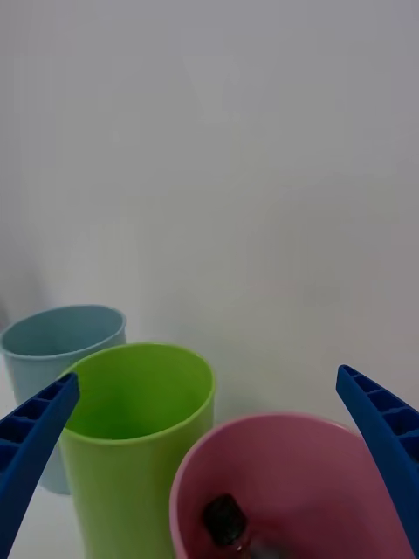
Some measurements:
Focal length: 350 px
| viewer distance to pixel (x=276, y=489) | 31 cm. |
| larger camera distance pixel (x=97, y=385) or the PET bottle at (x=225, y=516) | Pixel (x=97, y=385). |
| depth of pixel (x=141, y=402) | 44 cm. |
